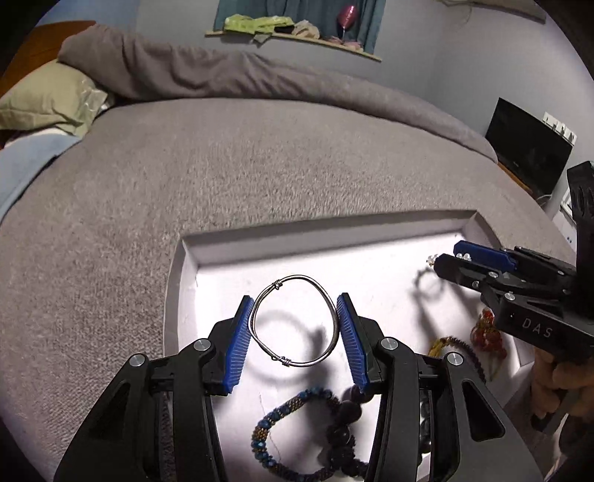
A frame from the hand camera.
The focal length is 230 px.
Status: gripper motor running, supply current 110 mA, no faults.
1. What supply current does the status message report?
The status message reports a supply current of 110 mA.
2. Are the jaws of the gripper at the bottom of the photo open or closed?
Partly open, around a ring-shaped bangle
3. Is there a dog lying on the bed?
No, there is no dog on the bed.
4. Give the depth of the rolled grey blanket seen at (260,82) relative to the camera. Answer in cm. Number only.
52.4
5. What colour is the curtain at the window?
Dark teal blue
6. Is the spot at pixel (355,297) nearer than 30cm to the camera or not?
yes
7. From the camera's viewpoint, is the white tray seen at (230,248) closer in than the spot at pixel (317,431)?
no
